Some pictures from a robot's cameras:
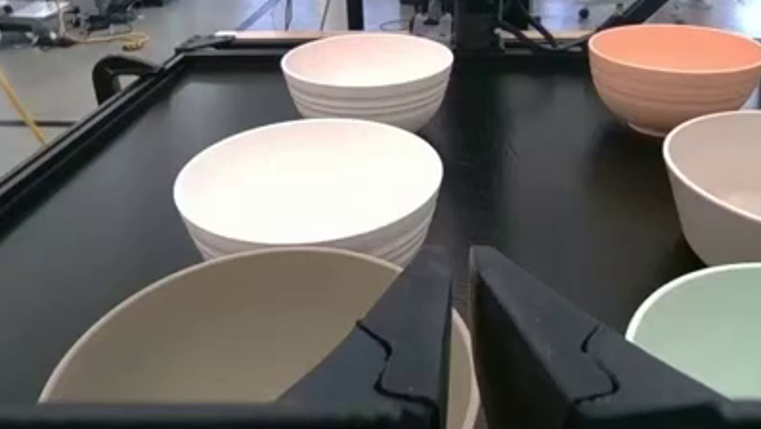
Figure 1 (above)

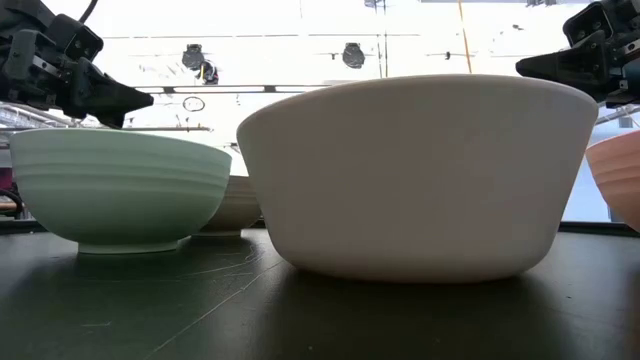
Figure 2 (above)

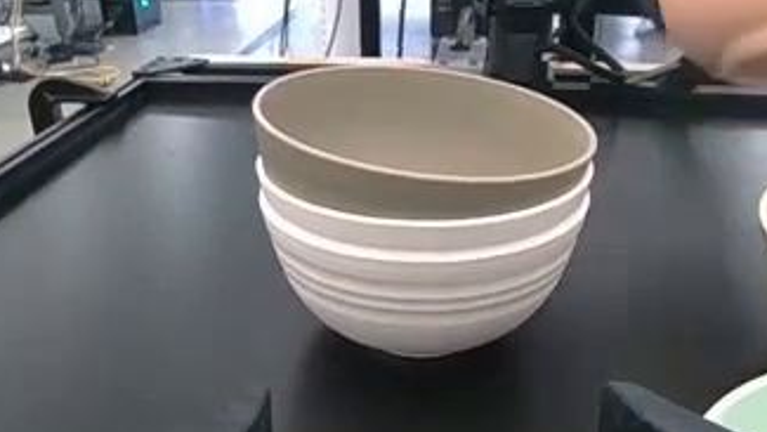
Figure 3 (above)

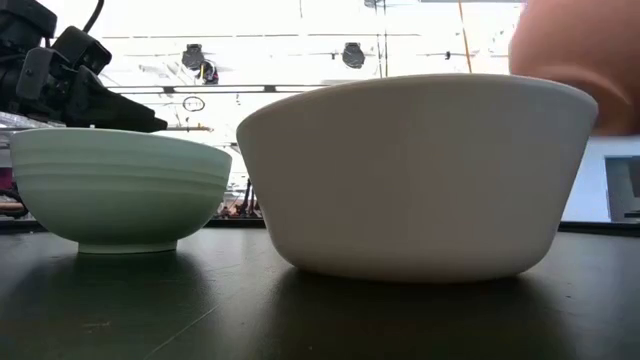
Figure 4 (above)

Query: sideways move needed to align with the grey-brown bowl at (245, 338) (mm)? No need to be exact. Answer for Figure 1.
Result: left: 83 mm
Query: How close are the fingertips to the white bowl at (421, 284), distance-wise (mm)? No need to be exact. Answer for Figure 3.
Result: approximately 201 mm
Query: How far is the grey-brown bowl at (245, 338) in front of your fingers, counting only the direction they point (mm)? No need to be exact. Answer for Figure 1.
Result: approximately 145 mm
